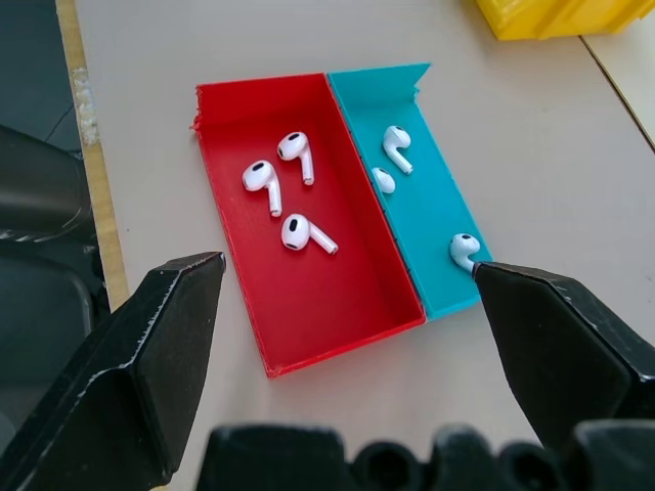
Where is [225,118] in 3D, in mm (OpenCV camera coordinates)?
(-56, -71, 233)

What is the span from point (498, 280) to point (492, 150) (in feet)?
0.717

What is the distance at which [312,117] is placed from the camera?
0.821 ft

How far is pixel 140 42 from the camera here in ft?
0.828

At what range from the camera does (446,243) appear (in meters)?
0.244

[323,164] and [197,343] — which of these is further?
[323,164]

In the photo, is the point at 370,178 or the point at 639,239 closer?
the point at 370,178

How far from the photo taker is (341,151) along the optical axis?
0.233 m

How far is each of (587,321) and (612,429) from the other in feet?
0.065

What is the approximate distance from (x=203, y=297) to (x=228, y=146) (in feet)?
0.547

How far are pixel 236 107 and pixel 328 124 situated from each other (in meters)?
0.053

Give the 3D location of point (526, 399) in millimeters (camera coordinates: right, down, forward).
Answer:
(42, 33, 83)

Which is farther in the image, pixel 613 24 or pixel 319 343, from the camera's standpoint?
pixel 613 24

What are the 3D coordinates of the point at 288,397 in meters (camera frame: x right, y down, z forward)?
(-0.016, 0.074, 0.191)

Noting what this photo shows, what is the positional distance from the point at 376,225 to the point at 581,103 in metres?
0.233

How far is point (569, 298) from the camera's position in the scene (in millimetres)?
70

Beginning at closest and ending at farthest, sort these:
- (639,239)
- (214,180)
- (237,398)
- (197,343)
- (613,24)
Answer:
(197,343) → (237,398) → (214,180) → (639,239) → (613,24)

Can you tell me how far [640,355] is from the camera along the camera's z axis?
0.061 meters

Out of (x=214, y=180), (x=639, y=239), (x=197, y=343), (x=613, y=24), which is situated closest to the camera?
(x=197, y=343)

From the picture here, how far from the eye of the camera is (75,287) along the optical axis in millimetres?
857

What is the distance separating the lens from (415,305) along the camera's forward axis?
0.195m

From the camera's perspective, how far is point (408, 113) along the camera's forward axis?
27.7 centimetres

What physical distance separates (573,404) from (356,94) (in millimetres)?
226
